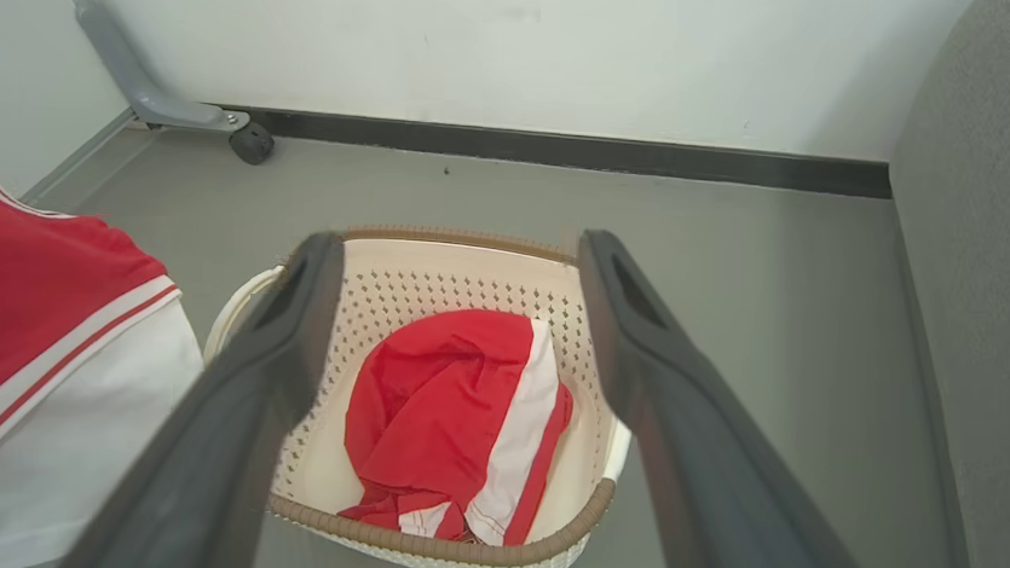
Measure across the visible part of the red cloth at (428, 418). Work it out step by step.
Physical size ≈ 18.6 cm
Opposite edges: (350, 406), (558, 438)
Size in pixels = sqrt((558 - 350)^2 + (438 - 406)^2) = 210 px
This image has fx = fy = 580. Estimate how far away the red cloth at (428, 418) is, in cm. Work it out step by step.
Distance from the camera = focal length * physical size / size in pixels = 580 * 18.6 / 210 = 51.4 cm
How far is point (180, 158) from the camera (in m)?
0.88
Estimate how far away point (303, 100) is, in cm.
81.8
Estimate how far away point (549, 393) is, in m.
0.48
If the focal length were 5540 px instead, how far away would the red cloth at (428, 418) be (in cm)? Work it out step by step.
Distance from the camera = focal length * physical size / size in pixels = 5540 * 18.6 / 210 = 490.7 cm
